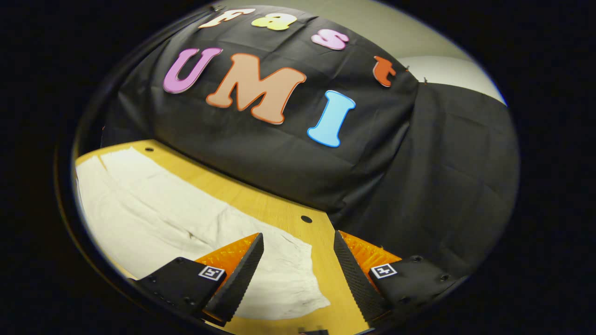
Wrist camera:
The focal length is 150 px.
**Using depth, how far is pixel (362, 180) from pixel (362, 218)?**
Roughly 28.1 centimeters.

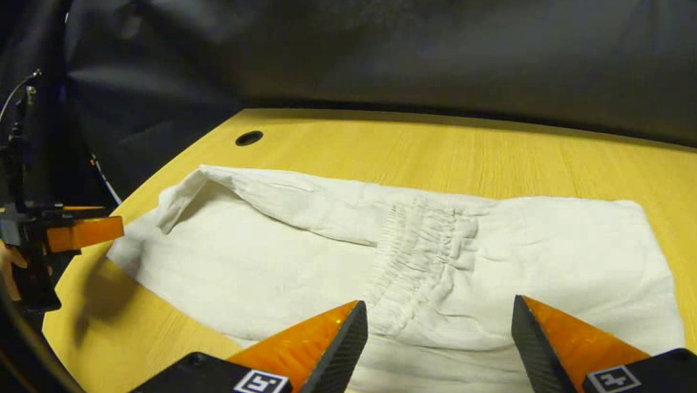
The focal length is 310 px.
**Using depth, how far is pixel (657, 220) from pixel (375, 176)?**
Roughly 38.3 centimeters.

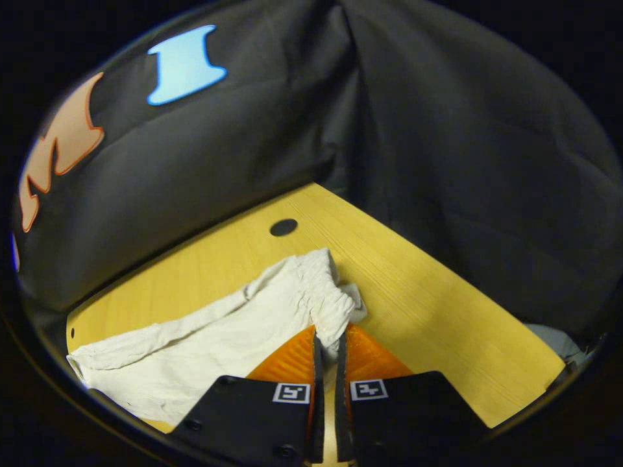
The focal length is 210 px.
**Using depth, how far is pixel (426, 192) from pixel (230, 227)?**
Roughly 55.5 centimeters.

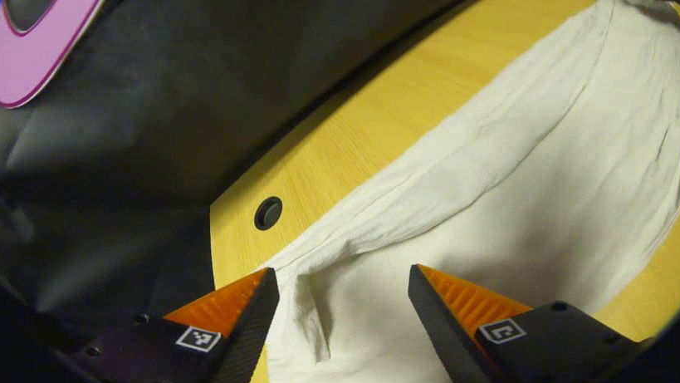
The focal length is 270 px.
**Using depth, how far is pixel (198, 22) from pixel (364, 47)?**
Roughly 24.4 centimeters.

